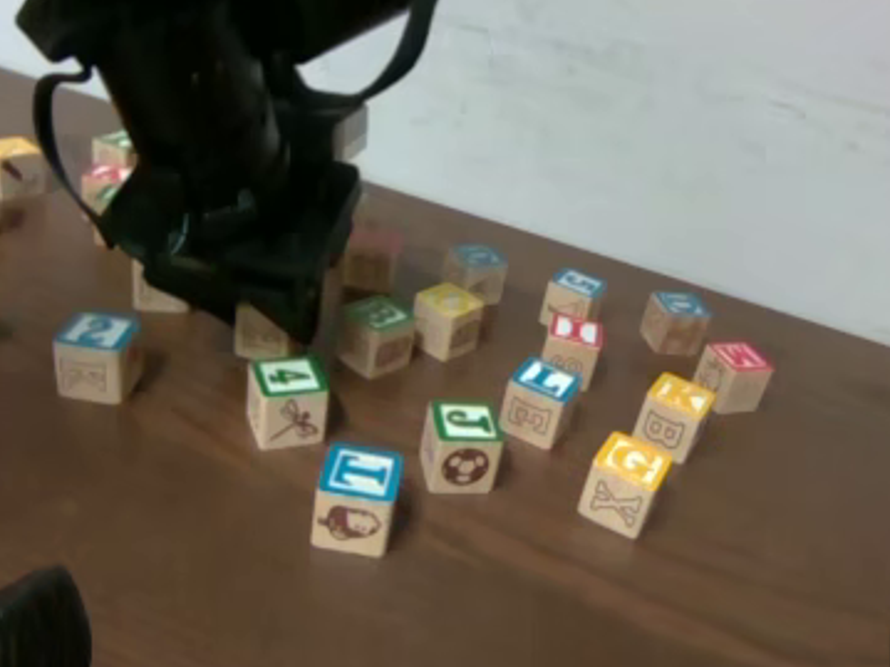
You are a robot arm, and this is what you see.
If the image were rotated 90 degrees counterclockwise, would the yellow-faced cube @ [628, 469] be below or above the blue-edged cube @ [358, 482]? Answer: above
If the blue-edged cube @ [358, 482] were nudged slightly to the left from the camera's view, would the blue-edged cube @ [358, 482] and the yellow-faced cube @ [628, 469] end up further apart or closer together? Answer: further apart
